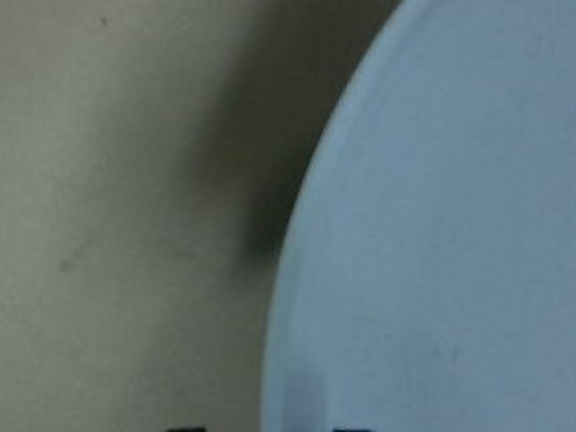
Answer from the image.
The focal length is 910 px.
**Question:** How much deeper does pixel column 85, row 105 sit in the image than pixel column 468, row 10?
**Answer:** 6 centimeters

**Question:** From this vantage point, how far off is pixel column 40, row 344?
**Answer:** 24 centimeters

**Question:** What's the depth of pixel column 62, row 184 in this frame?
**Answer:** 23 centimeters

